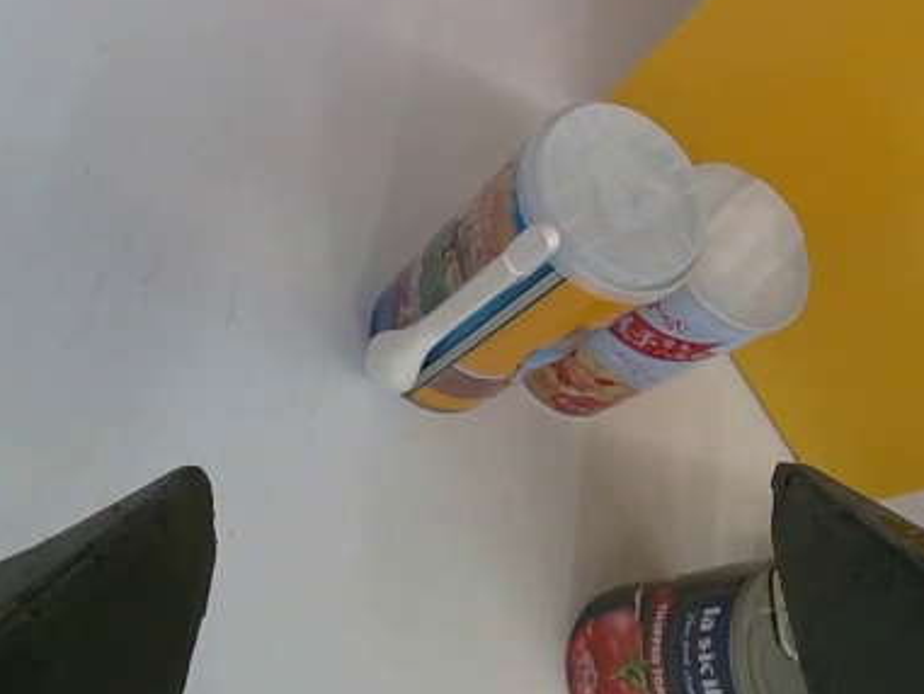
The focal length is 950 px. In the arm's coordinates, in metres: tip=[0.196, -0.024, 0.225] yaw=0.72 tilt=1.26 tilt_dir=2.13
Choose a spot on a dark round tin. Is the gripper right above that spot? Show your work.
Dark round tin: at (682, 673)
Where the gripper would land: (219, 613)
Error right in the image ~ 0.145 m
Error up in the image ~ -0.022 m
Image right, in the arm's axes = (cos(yaw), sin(yaw)) = (cos(0.72), sin(0.72)) = (0.752, 0.659)
Image up, in the arm's axes = (-sin(yaw), cos(yaw)) = (-0.659, 0.752)
Move = error right * image right + error up * image up = 0.145 * (0.752, 0.659) + (-0.022) * (-0.659, 0.752) = (0.124, 0.079) m
Goal = tip + move = (0.196, -0.024) + (0.124, 0.079) = (0.320, 0.055) m
Length of the move = sqrt(0.124**2 + 0.079**2) = 0.147 m
Lined up (within 0.02 m)? 0.147 >= 0.02, so no
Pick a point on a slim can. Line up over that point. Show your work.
Slim can: at (597, 192)
Where the gripper would land: (219, 613)
Error right in the image ~ 0.074 m
Error up in the image ~ 0.113 m
Image right, in the arm's axes = (cos(yaw), sin(yaw)) = (cos(0.72), sin(0.72)) = (0.752, 0.659)
Image up, in the arm's axes = (-sin(yaw), cos(yaw)) = (-0.659, 0.752)
Move = error right * image right + error up * image up = 0.074 * (0.752, 0.659) + 0.113 * (-0.659, 0.752) = (-0.019, 0.134) m
Goal = tip + move = (0.196, -0.024) + (-0.019, 0.134) = (0.177, 0.110) m
Length of the move = sqrt((-0.019)**2 + 0.134**2) = 0.135 m
Lined up before the move (within 0.02 m)? 0.135 >= 0.02, so no
